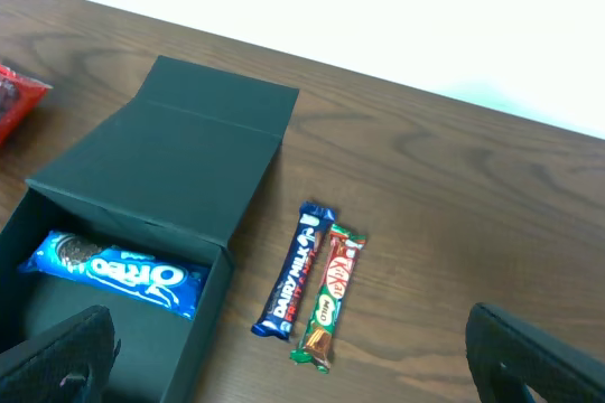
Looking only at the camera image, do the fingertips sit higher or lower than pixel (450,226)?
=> The fingertips are lower in the camera image.
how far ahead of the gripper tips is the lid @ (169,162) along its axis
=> Around 29.0cm to go.
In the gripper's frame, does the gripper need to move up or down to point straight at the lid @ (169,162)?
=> Move the gripper down.
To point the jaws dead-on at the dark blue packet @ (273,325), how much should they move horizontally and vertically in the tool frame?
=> It's 1.2cm to the left and 18.4cm down.
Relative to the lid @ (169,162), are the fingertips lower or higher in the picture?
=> The fingertips are lower in the picture.
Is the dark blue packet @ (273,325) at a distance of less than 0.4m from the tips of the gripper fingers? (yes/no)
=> Yes
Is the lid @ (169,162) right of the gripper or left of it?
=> Pretty sure it's left.
